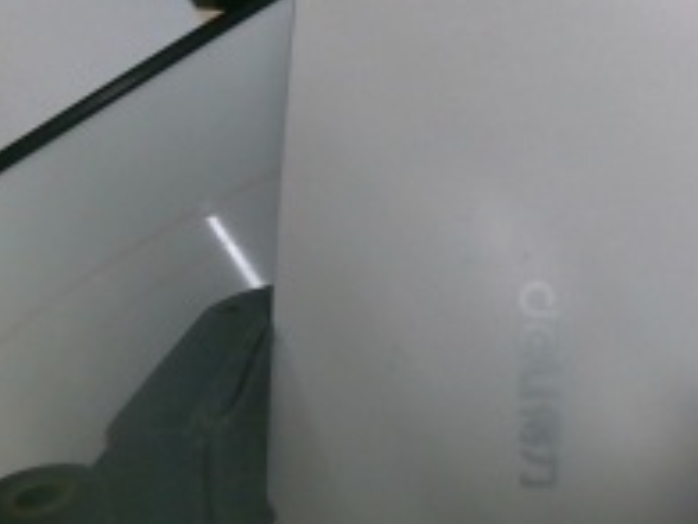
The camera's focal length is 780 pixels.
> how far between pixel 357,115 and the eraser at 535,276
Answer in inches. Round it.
1 in
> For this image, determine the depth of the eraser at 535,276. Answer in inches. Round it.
3 in
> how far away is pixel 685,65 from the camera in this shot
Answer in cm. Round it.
9 cm
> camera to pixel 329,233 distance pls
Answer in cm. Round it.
9 cm
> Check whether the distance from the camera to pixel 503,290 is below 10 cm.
Yes
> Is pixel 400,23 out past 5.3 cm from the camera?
Yes
